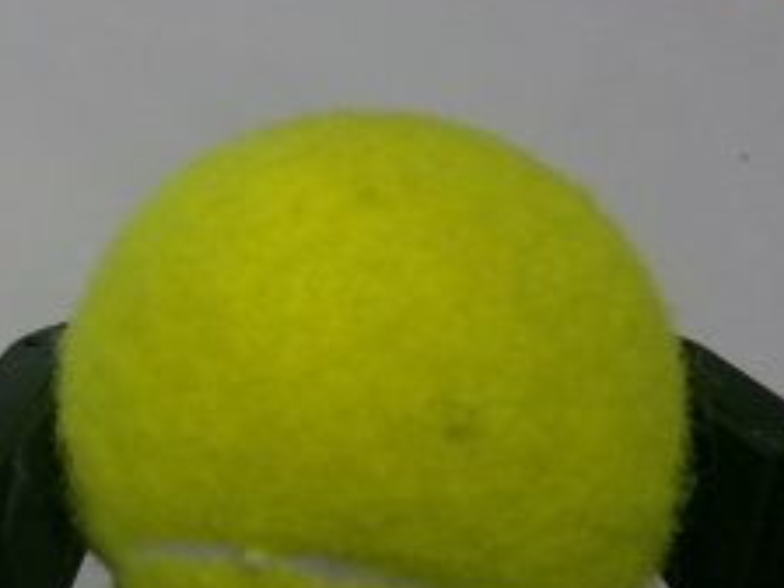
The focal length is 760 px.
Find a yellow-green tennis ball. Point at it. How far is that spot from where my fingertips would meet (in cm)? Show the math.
Where the fingertips would meet: at (345, 368), depth ≈ 11.2 cm
Yellow-green tennis ball: at (372, 372), depth ≈ 6.1 cm
Forward = object depth - fingertip depth = 6.1 - 11.2 = -5.1 cm
Right of the fingertips ≈ -0.2 cm
Down from the fingertips ≈ -0.3 cm
Total distance = √(forward² + right² + down²) = √((-5.1)² + (-0.2)² + (-0.3)²) = 5.1 cm
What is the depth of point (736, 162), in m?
0.213
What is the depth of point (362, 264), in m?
0.064
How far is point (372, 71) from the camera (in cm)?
22.6
